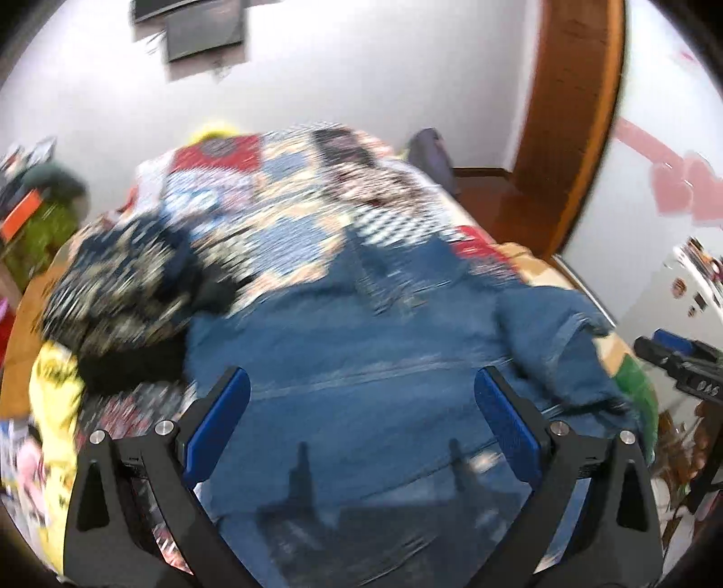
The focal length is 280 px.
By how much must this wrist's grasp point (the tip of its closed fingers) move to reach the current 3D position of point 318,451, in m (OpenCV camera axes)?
(-0.031, 0.083, 0.048)

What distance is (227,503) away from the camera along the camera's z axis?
5.83 inches

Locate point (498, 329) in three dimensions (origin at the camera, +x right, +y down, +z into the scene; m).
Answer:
(0.172, 0.047, 0.315)

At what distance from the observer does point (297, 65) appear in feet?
3.33

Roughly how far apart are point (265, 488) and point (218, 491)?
1.70 inches

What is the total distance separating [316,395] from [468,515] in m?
0.16

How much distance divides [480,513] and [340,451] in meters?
0.11

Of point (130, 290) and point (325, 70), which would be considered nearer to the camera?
point (130, 290)

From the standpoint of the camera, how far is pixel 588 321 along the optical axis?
228 millimetres

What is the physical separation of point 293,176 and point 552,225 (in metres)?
1.78

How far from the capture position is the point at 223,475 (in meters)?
0.17

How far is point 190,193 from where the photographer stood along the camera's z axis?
0.49m

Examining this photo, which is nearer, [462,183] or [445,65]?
[445,65]

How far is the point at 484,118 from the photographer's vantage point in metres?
1.58

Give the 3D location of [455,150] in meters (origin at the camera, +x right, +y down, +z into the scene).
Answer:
(0.677, -1.018, 1.727)

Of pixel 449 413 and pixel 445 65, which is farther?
pixel 445 65

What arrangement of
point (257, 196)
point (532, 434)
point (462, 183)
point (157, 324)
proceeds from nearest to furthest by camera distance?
point (532, 434)
point (157, 324)
point (257, 196)
point (462, 183)

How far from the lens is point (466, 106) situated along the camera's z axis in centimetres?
147.3

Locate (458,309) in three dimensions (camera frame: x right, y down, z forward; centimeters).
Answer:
(12.2, 2.2, 33.4)

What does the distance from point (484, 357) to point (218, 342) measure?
282 mm

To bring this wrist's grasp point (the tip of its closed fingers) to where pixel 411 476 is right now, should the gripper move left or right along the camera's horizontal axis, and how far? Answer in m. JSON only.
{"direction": "right", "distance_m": 0.036}

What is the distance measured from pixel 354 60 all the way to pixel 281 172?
1.05 m

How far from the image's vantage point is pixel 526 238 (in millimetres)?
1388

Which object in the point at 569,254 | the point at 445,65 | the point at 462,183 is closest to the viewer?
the point at 569,254

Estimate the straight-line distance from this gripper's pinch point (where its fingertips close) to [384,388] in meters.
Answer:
0.11

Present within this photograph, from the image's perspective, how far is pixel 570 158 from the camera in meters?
1.29

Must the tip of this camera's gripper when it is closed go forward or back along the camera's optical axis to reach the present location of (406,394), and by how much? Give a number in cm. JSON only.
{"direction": "forward", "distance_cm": 9.0}
